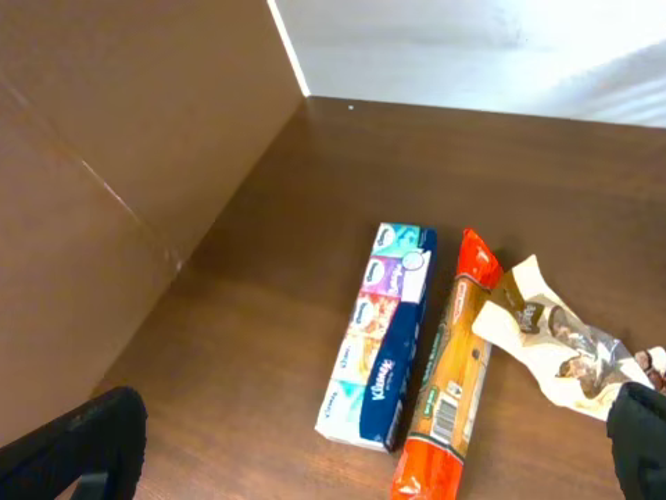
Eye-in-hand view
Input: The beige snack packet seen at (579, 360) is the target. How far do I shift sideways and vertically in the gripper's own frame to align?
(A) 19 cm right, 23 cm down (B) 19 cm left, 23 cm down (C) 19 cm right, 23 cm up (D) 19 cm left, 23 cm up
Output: A
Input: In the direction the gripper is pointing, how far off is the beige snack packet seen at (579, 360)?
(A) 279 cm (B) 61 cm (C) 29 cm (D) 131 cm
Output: C
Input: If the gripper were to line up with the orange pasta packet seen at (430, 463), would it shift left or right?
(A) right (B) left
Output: A
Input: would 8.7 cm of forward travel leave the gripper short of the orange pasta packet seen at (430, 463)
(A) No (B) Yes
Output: B
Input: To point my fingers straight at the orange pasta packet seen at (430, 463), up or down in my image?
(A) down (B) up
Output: A
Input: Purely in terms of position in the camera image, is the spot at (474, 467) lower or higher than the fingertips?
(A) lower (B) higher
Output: A
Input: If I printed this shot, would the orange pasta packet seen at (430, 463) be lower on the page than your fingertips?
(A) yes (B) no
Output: A
